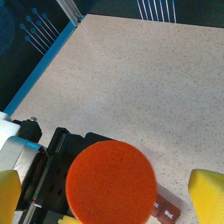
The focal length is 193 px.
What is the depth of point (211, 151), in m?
0.372
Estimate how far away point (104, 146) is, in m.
0.110
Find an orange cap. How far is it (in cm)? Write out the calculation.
Location: (110, 182)
Opposite edges: (65, 182), (156, 182)
Apparent size = 156 - 65 = 91 px
Physical size ≈ 4.7 cm
Distance = focal length * physical size / apparent size = 193 * 4.7 / 91 = 10.0 cm
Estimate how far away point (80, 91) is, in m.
0.592
